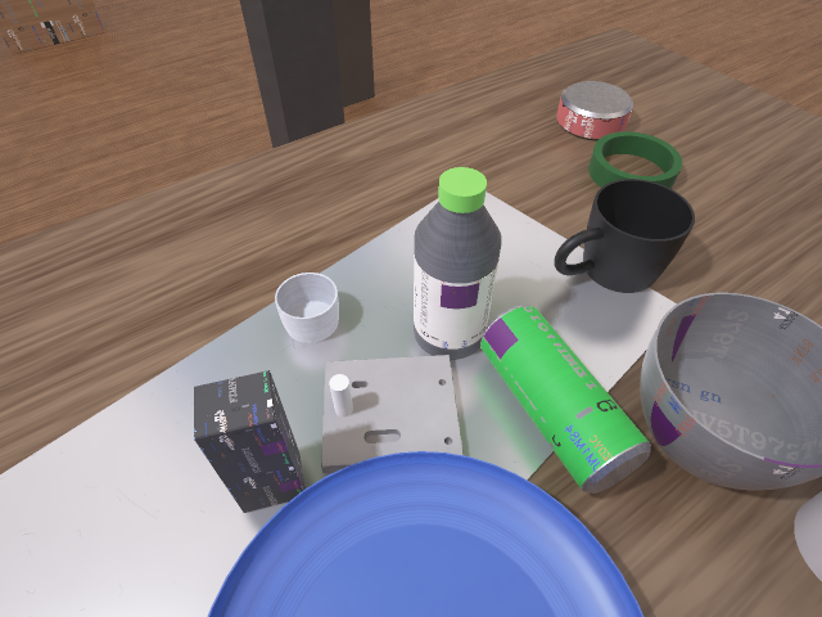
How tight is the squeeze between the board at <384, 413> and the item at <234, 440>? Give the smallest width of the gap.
about 14 mm
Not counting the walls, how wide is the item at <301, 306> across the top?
about 47 mm
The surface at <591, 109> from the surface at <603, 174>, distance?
about 99 mm
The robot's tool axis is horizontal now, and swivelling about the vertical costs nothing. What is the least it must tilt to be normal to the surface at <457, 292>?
about 0°
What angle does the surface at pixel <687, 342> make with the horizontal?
about 72°
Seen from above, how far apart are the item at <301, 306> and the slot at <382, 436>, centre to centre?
about 129 mm
